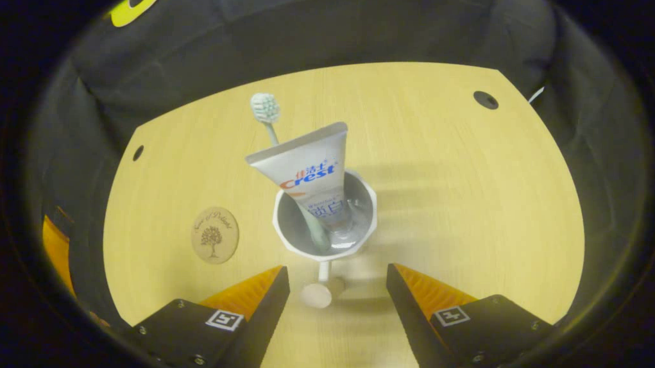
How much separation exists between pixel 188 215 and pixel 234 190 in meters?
0.10

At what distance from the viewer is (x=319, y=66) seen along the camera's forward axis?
0.43 metres

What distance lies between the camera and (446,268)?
0.19 meters

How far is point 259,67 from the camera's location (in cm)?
42.4

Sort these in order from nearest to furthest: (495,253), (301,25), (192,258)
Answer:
(495,253) < (192,258) < (301,25)

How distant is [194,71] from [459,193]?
0.68m

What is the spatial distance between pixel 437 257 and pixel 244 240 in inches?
9.30

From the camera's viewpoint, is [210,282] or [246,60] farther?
[246,60]

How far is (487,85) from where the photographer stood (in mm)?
289

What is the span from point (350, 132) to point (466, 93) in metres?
0.25

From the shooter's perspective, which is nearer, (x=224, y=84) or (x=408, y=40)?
(x=408, y=40)

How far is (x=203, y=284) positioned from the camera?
22.3 centimetres

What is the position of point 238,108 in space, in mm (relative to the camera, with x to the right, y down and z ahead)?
(-178, -170, 361)

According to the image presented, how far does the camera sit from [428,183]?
234mm

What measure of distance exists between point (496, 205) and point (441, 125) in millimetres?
154

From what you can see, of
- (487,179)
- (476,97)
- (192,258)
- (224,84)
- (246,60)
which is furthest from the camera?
(224,84)

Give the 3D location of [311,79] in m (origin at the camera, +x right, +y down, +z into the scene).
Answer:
(-0.034, -0.232, 0.360)

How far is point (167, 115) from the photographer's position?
0.43 meters

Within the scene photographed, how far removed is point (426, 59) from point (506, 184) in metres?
0.40

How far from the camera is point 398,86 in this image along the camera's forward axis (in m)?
0.32

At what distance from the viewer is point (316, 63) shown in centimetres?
42.0

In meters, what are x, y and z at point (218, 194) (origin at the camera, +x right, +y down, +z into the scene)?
(-0.164, 0.019, 0.280)

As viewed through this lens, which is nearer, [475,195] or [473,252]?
[473,252]
